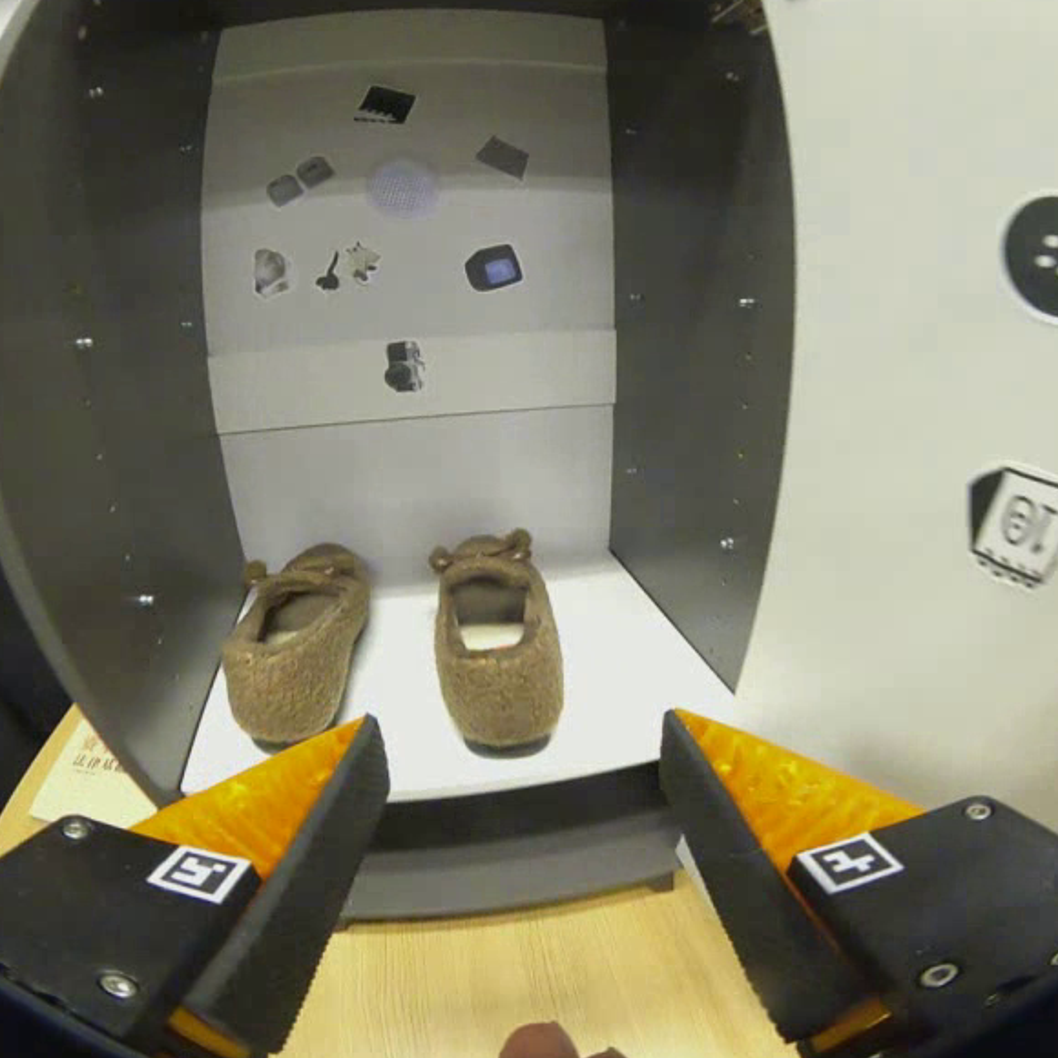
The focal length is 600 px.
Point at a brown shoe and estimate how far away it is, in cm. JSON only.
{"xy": [495, 621], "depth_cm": 38.7}
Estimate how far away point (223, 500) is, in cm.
45.0
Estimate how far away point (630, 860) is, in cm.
37.2
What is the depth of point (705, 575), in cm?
37.5
